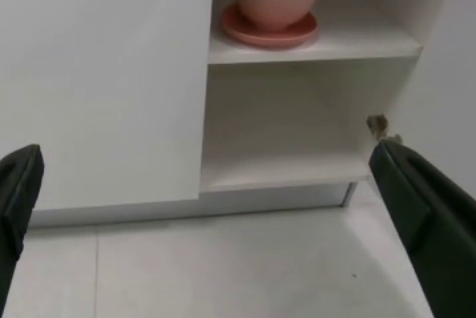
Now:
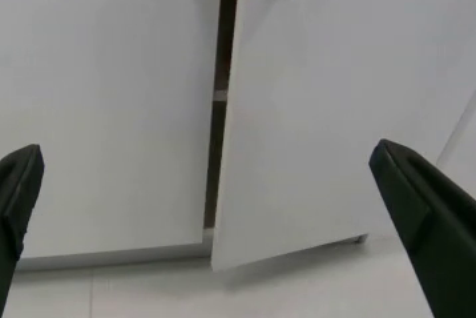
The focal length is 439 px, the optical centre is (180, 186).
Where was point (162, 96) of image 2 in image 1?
[164, 58]
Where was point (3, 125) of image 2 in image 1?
[25, 82]
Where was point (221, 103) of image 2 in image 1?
[214, 65]
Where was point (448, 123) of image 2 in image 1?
[418, 89]
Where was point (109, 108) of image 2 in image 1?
[118, 68]
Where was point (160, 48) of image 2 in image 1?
[162, 14]
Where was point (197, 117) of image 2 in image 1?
[194, 79]
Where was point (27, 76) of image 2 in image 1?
[47, 37]
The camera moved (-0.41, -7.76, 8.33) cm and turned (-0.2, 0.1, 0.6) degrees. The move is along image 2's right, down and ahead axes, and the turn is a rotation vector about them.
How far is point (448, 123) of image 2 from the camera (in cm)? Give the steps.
Match in image 1: (418, 89)
Lens distortion: small
Corrected for the turn = (418, 89) rotated by (0.2, -0.1, -0.6) degrees = (416, 85)
Parallax in y = 85 - 123 = -38 px
Pixels from centre = 85 - 186 = -101 px
Depth = (focal length * move down - pixels from centre * move ahead) / parallax = (439 * (-7.76) - (-101) * 8.33) / (-38) = (-3406.64 - (-841.33)) / (-38) = -2565.31 / (-38) = 67.5 cm
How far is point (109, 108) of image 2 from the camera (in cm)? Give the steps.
Match in image 1: (118, 68)
Lens distortion: small
Corrected for the turn = (118, 68) rotated by (0.2, -0.1, -0.6) degrees = (116, 67)
Parallax in y = 67 - 108 = -41 px
Pixels from centre = 67 - 186 = -119 px
Depth = (focal length * move down - pixels from centre * move ahead) / parallax = (439 * (-7.76) - (-119) * 8.33) / (-41) = (-3406.64 - (-991.27)) / (-41) = -2415.37 / (-41) = 58.9 cm
